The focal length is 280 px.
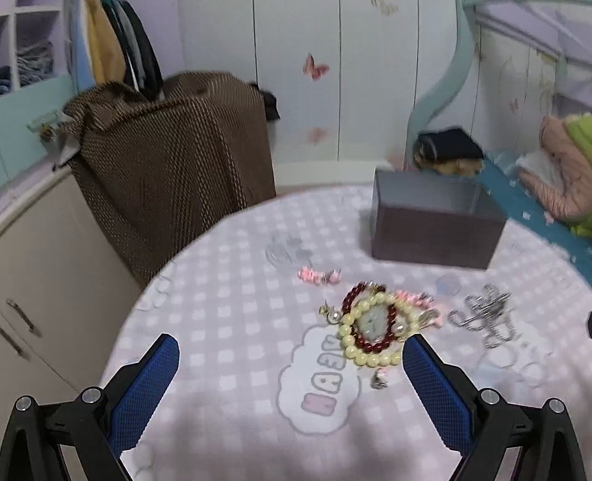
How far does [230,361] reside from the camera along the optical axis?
19.9 centimetres

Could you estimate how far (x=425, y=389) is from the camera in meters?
0.083

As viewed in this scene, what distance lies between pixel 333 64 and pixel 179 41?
742 millimetres

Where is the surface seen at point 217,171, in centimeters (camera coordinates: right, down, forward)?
(-18.7, -16.6, 63.9)

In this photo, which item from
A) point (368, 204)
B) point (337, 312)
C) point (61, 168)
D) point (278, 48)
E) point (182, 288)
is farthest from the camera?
point (278, 48)

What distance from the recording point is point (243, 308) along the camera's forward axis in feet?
0.803

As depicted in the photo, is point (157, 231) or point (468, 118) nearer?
point (157, 231)

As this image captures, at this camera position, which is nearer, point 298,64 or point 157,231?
point 157,231

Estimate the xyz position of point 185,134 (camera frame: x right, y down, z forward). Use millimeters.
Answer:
(-255, -251, 585)

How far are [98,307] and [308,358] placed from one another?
0.793 meters

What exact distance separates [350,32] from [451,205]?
48.86 inches

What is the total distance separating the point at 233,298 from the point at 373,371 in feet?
0.470

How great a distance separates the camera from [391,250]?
278mm

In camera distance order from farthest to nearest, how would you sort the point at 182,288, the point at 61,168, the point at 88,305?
the point at 88,305 > the point at 61,168 > the point at 182,288

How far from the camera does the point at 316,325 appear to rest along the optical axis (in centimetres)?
22.6

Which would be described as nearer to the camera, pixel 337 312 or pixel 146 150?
pixel 337 312

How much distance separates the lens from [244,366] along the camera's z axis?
19.6cm

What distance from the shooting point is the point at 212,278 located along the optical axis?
279 millimetres

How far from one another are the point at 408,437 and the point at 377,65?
4.734 feet

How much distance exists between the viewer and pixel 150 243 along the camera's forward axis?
790 mm

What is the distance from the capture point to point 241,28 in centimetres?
100.9

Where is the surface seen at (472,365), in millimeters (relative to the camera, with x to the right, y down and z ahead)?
(145, 99, 177)

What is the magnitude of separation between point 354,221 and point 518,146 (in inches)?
69.07
